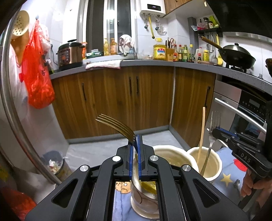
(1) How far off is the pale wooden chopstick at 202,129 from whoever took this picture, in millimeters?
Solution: Around 173 millimeters.
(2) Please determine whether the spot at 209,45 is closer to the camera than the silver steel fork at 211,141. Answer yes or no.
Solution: no
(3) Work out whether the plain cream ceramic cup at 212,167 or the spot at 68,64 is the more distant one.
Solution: The farther one is the spot at 68,64.
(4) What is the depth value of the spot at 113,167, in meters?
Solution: I'd say 0.071 meters.
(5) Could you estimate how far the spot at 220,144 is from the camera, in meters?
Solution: Estimated at 0.453 meters.
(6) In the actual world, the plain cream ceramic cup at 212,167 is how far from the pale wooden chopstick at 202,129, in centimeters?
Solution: Around 8.2 centimeters.
